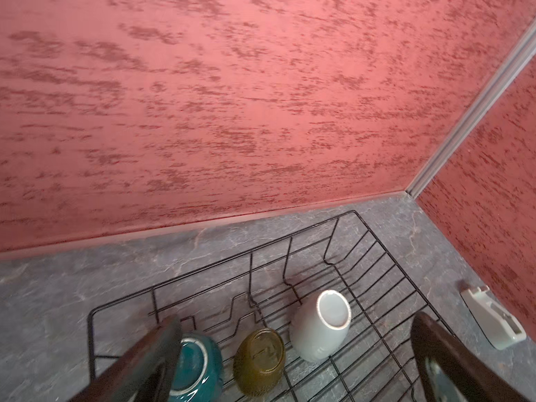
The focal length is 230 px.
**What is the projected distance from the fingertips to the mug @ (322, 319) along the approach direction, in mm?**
The mug @ (322, 319) is 148 millimetres ahead.

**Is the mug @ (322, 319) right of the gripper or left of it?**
From what I can see, right.

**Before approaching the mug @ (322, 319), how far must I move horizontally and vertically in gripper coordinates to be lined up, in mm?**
Move the gripper 36 millimetres right and 199 millimetres down.

